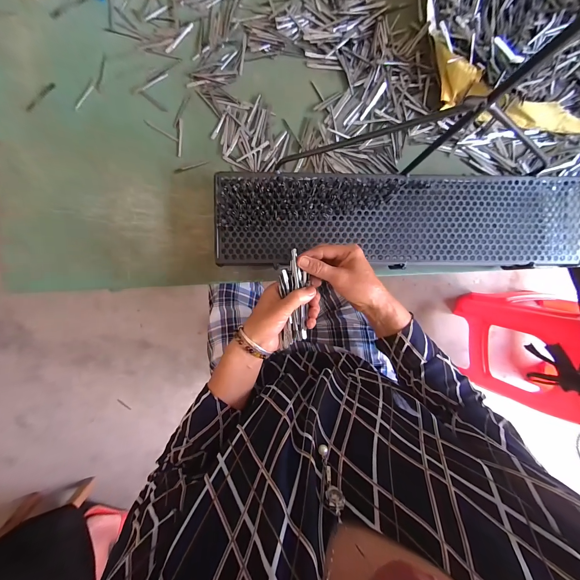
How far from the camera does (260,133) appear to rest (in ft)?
1.51

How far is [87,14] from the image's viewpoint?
44.9cm

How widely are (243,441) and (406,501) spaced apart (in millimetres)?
164

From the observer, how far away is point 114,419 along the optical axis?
110.6 cm

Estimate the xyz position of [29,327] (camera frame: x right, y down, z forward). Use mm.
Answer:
(-1122, 162, 1089)

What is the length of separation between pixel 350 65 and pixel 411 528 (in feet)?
2.12

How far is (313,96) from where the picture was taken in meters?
0.46

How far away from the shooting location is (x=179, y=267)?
18.21 inches

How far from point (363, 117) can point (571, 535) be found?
0.58 m

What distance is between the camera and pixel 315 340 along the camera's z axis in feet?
1.76

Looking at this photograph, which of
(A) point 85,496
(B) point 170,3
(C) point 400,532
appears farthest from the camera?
(A) point 85,496

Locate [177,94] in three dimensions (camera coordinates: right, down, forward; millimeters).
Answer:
(-202, -353, 457)

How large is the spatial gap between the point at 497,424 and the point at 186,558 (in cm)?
35.7

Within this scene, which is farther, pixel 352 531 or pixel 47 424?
pixel 47 424

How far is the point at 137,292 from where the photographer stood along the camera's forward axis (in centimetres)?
103.6

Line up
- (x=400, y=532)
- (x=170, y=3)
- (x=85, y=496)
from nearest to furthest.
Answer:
1. (x=400, y=532)
2. (x=170, y=3)
3. (x=85, y=496)

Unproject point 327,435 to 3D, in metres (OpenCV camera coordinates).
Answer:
(0.043, 0.166, 0.289)

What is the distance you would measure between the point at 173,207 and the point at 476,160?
0.57 meters

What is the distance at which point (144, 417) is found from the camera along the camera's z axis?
110.7 cm

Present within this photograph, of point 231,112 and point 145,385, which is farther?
point 145,385

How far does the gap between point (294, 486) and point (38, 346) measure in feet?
4.65

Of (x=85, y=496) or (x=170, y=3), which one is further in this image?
(x=85, y=496)

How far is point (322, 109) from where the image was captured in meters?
0.46
